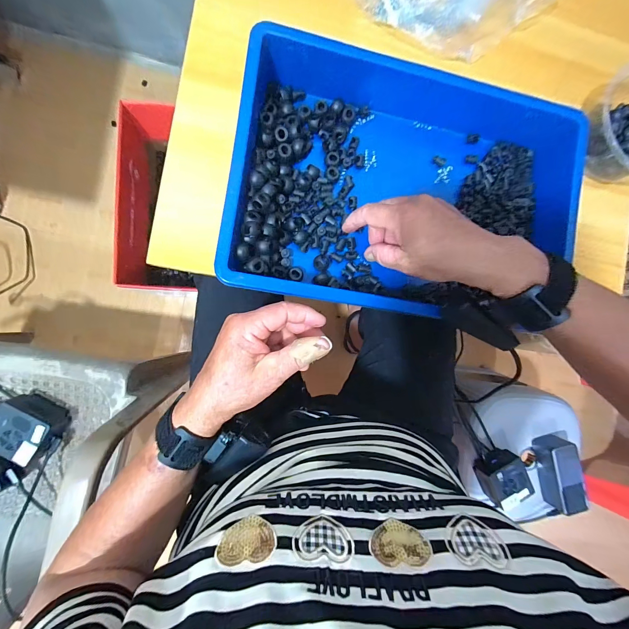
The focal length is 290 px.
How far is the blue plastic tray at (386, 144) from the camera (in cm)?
32.3
